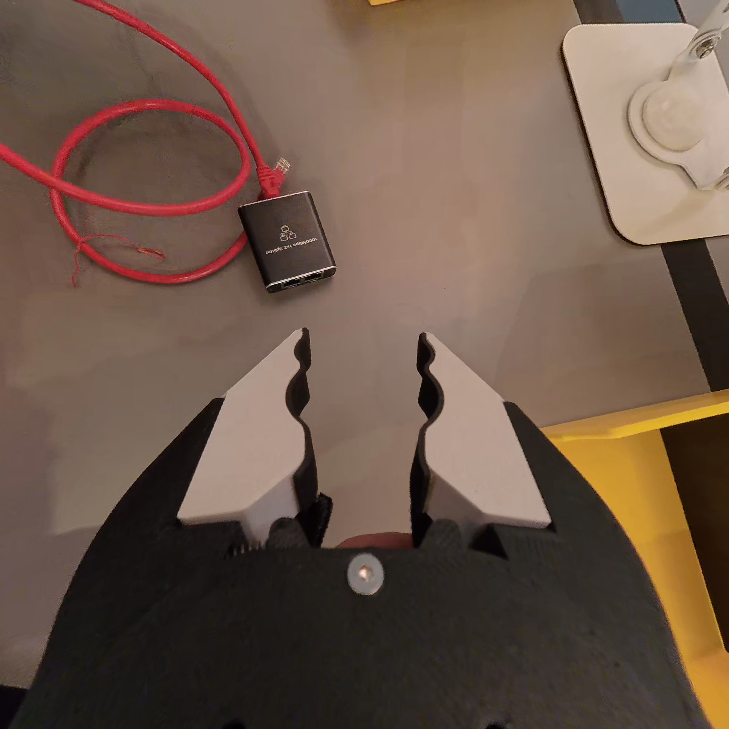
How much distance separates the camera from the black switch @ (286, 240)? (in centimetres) 21.3
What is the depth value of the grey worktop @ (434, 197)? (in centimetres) 25.9
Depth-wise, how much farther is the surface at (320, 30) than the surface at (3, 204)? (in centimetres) 4.8
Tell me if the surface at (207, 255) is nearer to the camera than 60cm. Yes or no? Yes
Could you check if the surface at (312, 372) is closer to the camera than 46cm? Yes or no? Yes
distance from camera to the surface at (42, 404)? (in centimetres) 20.5
